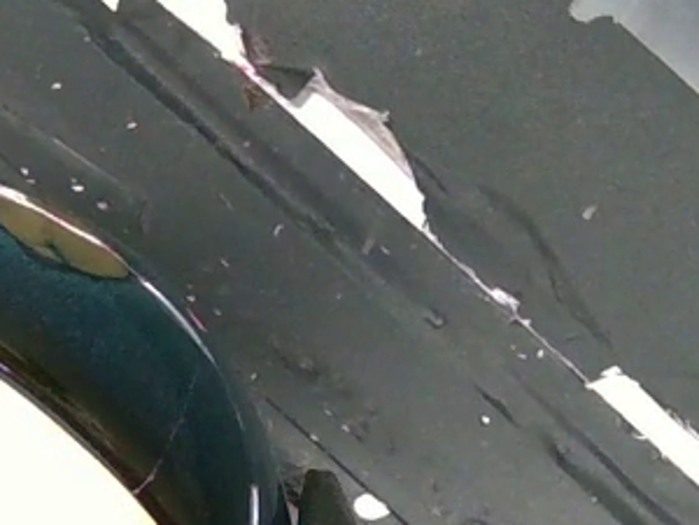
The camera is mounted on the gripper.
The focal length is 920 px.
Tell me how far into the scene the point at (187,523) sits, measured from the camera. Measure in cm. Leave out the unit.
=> 8.9
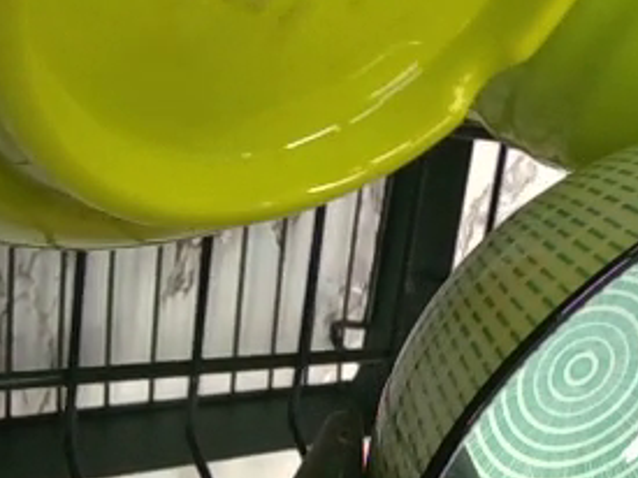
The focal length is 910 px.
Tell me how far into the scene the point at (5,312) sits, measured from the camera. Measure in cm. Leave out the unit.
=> 34.9
